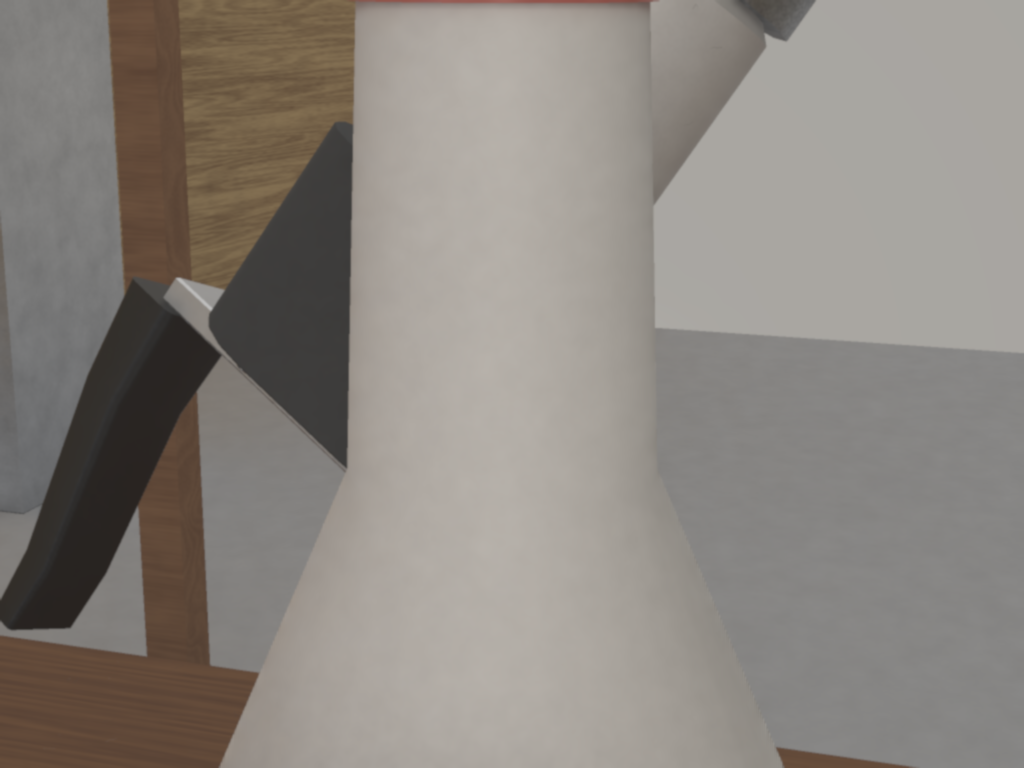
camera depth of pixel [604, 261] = 14.8 centimetres.
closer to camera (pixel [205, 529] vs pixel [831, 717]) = Pixel [831, 717].
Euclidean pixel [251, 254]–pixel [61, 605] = 9.6 centimetres.
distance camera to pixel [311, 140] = 474.9 centimetres.
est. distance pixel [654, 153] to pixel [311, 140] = 455.1 centimetres.
